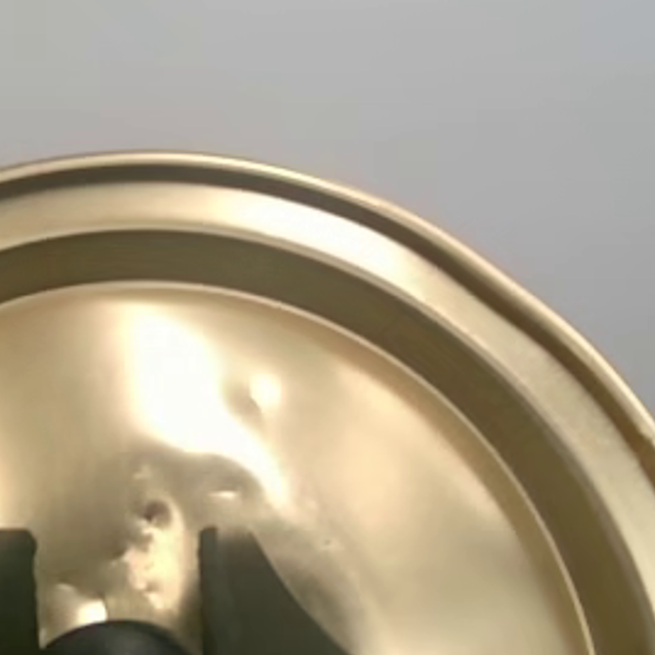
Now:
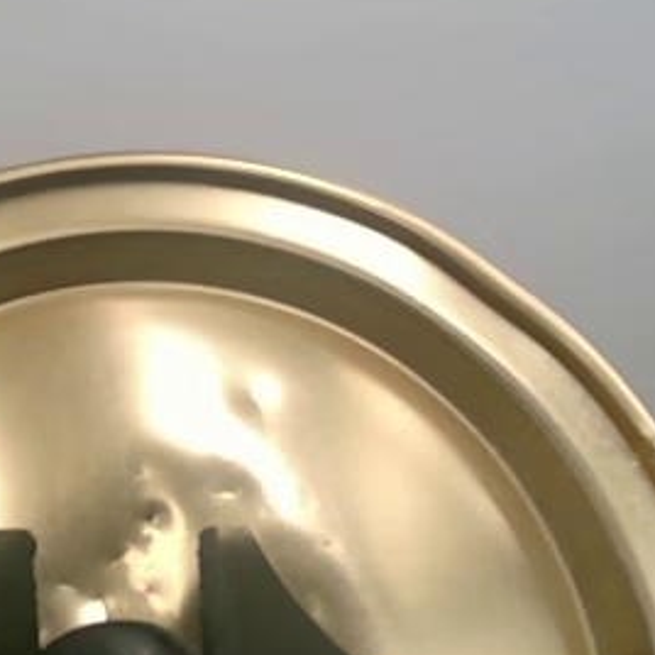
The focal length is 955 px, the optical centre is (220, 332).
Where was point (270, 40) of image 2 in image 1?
[326, 120]
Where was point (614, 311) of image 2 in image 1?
out of view
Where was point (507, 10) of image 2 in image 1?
[560, 79]
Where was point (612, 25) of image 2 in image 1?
out of view
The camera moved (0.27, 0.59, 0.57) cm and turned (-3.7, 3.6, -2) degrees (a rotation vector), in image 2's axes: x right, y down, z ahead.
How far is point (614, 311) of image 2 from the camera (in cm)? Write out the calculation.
Same point in image 1: out of view, so can't triangulate
Depth ≈ 43.7 cm
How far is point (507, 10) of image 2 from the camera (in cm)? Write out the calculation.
Same point in image 1: (560, 79)
Lens distortion: small
With the camera's turn undone = (560, 79) rotated by (3.7, -3.6, 2) degrees = (509, 29)
Shift in y = 29 - 10 = 19 px
Pixels from centre = 29 - 332 = -303 px
Depth = (focal length · move down - pixels from centre · move ahead) / shift = (955 · 0.59 - (-303) · 0.57) / 19 = (563.45 - (-172.71)) / 19 = 736.16 / 19 = 38.7 cm
